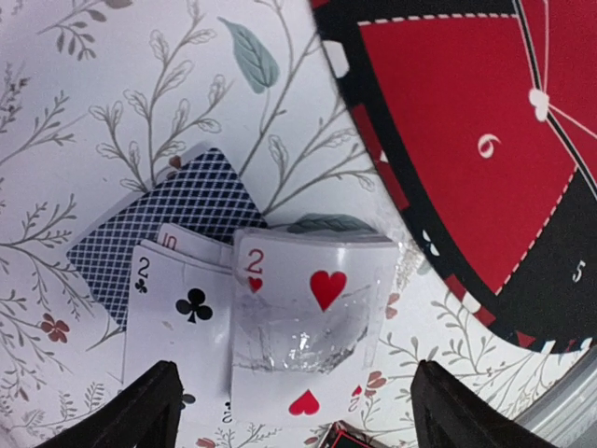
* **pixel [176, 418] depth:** 87 mm
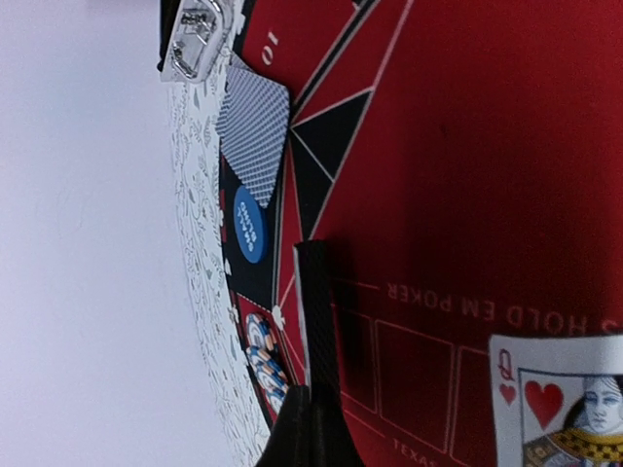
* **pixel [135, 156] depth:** 455 mm
